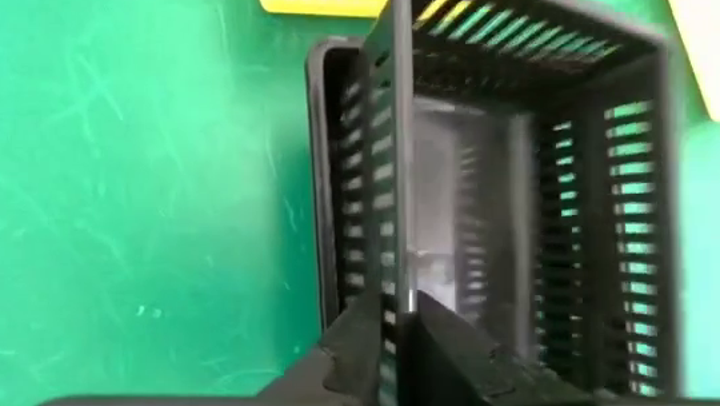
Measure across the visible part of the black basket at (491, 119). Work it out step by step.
Physical size ~ 11.4 cm
Edge pixels: (316, 197), (674, 190)
Size in the image = sqrt((674 - 316)**2 + (197 - 190)**2) = 358 px
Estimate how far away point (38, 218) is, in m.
0.155
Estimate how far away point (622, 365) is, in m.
0.149
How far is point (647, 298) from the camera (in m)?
0.142
